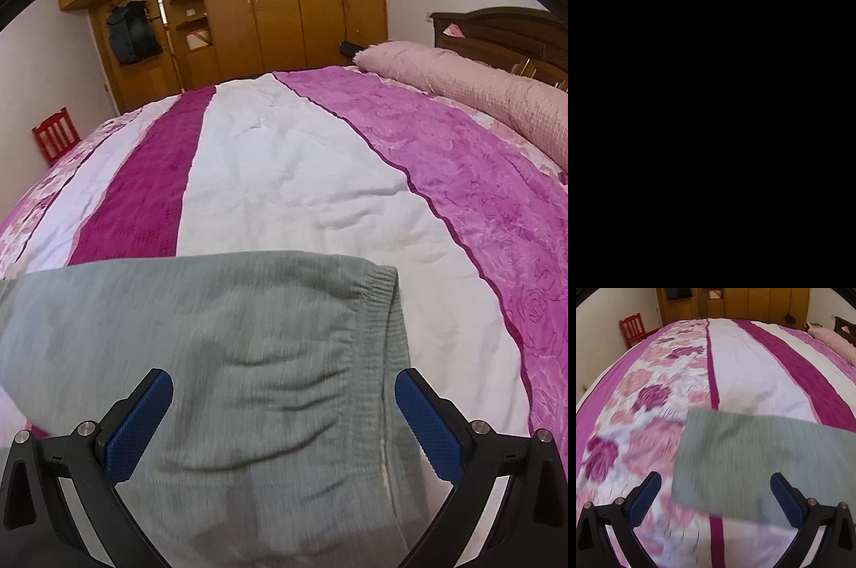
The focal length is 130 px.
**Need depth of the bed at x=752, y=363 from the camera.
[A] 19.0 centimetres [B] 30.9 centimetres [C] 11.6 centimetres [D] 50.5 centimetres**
B

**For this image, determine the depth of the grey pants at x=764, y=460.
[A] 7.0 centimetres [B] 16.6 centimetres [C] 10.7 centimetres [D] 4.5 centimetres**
B

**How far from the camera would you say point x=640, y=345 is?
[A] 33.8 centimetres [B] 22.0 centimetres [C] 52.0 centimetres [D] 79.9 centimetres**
C

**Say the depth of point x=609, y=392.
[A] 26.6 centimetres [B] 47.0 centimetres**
A

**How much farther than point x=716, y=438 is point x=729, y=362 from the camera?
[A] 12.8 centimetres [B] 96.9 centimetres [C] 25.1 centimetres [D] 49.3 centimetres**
A

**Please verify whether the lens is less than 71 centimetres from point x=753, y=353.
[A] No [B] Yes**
B

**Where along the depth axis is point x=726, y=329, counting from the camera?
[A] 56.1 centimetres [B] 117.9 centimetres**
A

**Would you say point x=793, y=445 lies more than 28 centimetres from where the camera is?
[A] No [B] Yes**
A

